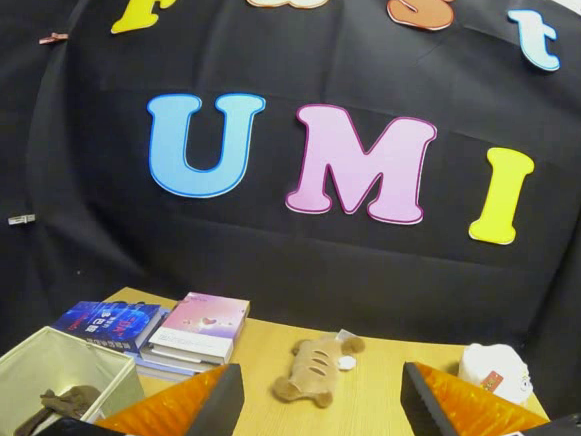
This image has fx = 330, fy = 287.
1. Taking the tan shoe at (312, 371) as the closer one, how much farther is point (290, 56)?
Around 224 millimetres, I think.
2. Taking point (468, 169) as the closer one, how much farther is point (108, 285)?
Around 272 millimetres, I think.
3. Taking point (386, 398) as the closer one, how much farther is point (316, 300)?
Around 367 millimetres, I think.
